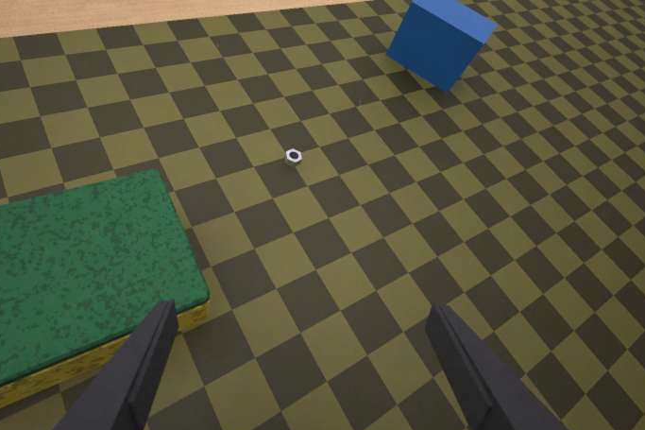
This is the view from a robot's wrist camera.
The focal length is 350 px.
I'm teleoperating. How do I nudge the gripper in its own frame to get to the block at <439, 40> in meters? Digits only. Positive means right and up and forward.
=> [+0.118, +0.068, +0.229]
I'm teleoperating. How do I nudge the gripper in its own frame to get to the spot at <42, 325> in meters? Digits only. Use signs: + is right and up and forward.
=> [-0.089, -0.009, +0.005]
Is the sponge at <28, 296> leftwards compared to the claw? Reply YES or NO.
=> YES
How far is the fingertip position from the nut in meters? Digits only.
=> 0.135
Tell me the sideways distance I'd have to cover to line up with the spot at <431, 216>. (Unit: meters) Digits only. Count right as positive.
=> +0.090
